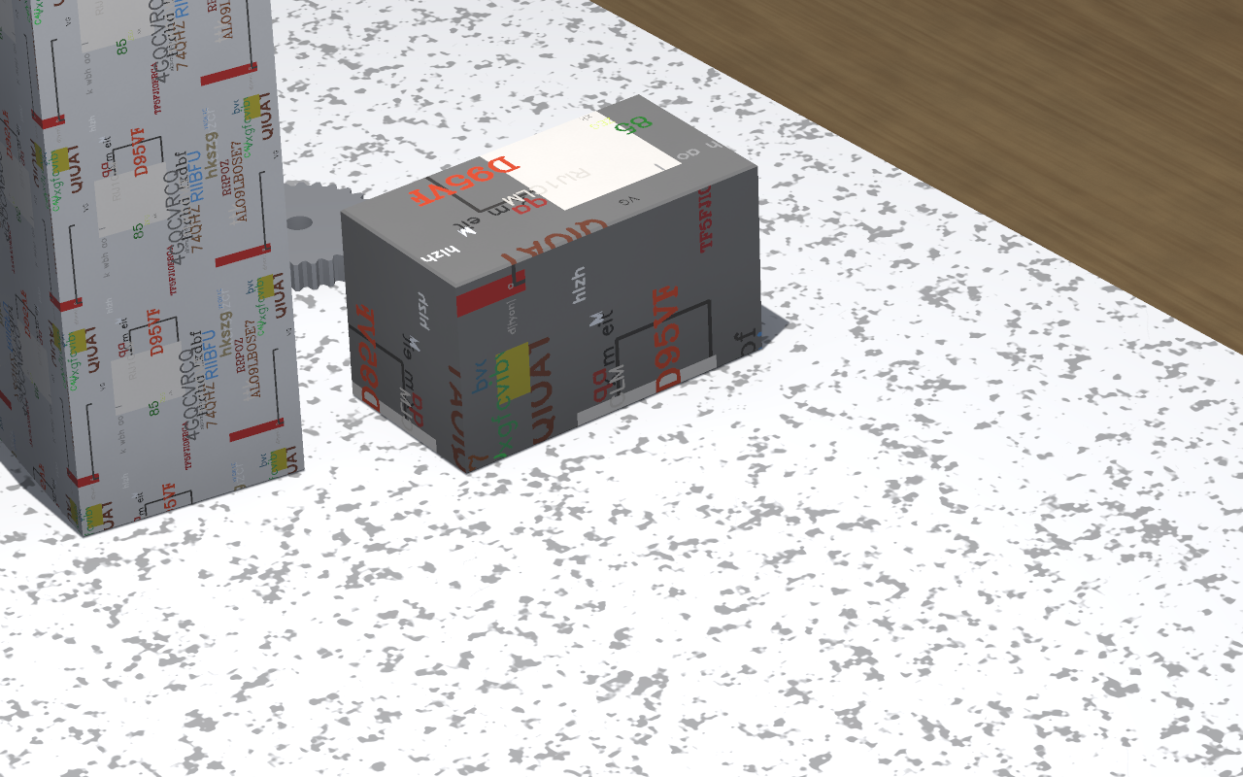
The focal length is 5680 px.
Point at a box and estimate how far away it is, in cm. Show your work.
Location: (553, 281)
Opposite edges: (351, 362), (758, 203)
Size in the image = √((758 - 351)² + (362 - 203)²) = 437 px
Physical size ≈ 13.7 cm
Depth = focal length × physical size / size in the image = 5680 × 13.7 / 437 = 178.1 cm
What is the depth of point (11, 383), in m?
1.75
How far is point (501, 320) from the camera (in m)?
1.74
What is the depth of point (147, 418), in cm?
172.0
